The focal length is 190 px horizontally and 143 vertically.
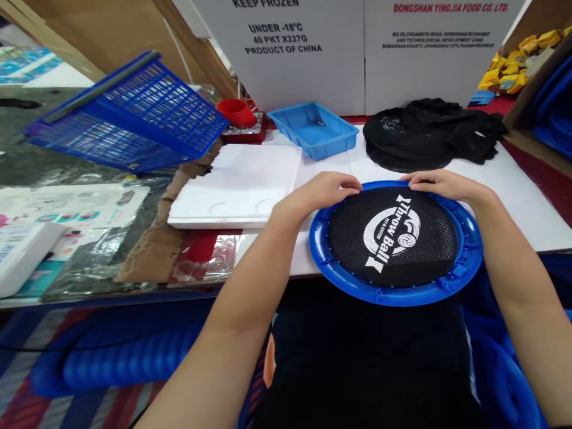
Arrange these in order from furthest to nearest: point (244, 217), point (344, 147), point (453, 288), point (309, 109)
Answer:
point (309, 109), point (344, 147), point (244, 217), point (453, 288)

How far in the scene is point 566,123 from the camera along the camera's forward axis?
206 mm

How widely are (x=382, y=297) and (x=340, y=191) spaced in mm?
226

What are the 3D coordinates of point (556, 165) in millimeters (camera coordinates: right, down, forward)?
(608, -159, 240)

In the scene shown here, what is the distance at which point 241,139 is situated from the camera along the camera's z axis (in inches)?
21.96

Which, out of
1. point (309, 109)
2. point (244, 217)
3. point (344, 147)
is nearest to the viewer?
point (244, 217)

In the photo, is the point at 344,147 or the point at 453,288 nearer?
the point at 453,288

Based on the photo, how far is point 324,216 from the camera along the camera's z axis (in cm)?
35.6

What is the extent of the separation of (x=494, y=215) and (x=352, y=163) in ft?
1.068

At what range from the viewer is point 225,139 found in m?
0.571

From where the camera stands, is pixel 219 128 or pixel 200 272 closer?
pixel 200 272

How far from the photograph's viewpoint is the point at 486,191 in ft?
0.703

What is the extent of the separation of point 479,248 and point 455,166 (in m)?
0.267

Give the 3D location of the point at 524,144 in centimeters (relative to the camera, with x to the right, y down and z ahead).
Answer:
(57.3, -24.2, 28.9)

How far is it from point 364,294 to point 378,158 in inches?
14.54

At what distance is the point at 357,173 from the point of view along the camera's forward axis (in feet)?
1.336

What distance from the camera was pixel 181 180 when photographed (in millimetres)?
455

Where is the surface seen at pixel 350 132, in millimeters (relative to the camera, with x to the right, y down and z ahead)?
(136, -247, 416)

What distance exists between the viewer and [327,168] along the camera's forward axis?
43.9 centimetres

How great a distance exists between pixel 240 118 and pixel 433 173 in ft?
1.644

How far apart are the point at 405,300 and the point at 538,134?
623mm

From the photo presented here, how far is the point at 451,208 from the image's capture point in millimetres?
272

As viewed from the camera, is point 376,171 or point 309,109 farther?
point 309,109
